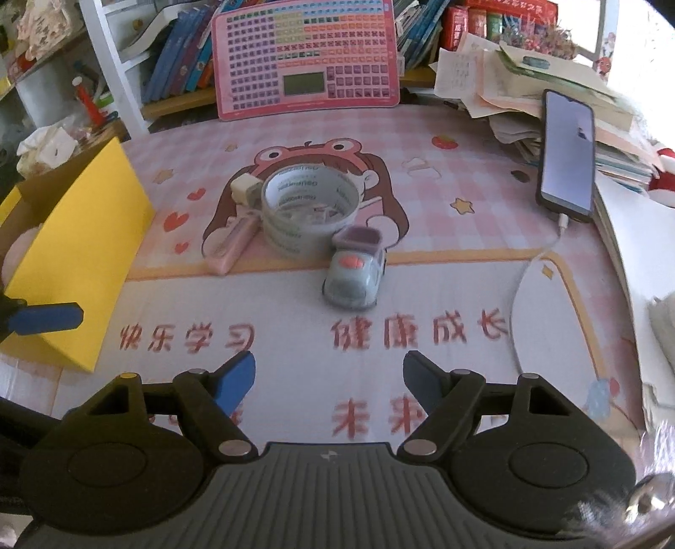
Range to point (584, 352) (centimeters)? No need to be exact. 19 centimeters
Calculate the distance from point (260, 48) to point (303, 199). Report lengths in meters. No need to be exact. 0.35 meters
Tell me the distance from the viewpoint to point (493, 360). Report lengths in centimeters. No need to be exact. 21 centimeters
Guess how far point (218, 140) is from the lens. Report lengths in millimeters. 451 millimeters
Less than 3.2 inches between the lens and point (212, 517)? yes
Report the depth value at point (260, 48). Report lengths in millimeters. 422 millimeters
